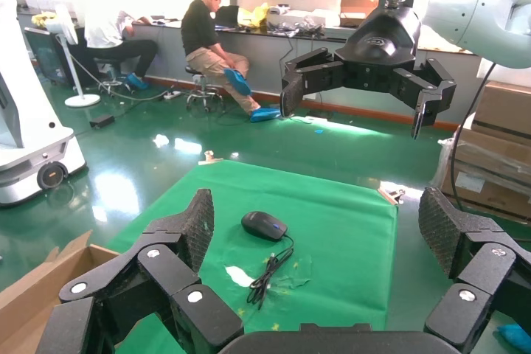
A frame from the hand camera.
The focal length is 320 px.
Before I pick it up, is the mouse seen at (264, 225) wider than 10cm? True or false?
false
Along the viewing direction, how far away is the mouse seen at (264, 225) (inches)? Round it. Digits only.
28
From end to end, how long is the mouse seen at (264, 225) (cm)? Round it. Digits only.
10
